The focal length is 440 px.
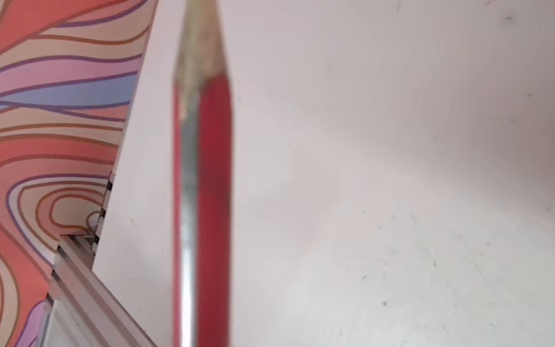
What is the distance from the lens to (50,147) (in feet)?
1.388

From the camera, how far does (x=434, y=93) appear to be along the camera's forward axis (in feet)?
0.798

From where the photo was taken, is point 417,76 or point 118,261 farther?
point 118,261

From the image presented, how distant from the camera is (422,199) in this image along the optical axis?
0.785 ft

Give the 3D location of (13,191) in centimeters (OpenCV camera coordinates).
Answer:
(-27.1, 1.7, 40.8)

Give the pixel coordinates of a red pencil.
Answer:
(204, 161)

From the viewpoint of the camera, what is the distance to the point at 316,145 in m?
0.281

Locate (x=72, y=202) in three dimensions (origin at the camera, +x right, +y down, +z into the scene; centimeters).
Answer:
(-23.1, 3.0, 45.7)

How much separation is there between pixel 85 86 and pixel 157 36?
10.1 centimetres

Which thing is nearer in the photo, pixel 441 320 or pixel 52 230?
pixel 441 320

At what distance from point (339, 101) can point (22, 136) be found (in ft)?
1.027

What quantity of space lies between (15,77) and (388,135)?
33.8cm

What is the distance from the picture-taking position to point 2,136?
1.272 ft

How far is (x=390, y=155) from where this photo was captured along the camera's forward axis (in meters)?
0.252

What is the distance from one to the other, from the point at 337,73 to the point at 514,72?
0.091 m

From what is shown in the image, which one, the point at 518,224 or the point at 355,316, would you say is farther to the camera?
the point at 355,316

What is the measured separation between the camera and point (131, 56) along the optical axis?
0.458 meters

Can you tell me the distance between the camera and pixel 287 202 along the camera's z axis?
0.947ft
